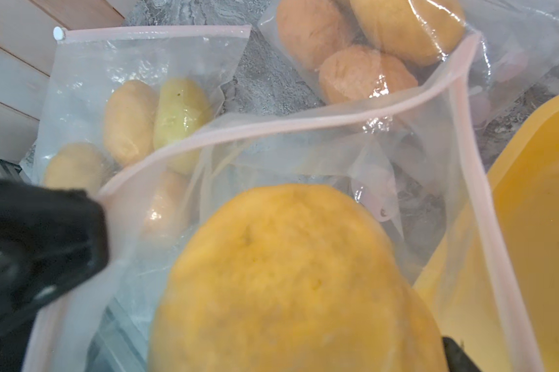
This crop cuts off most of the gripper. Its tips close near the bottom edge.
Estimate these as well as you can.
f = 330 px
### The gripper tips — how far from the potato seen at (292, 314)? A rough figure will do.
4 cm

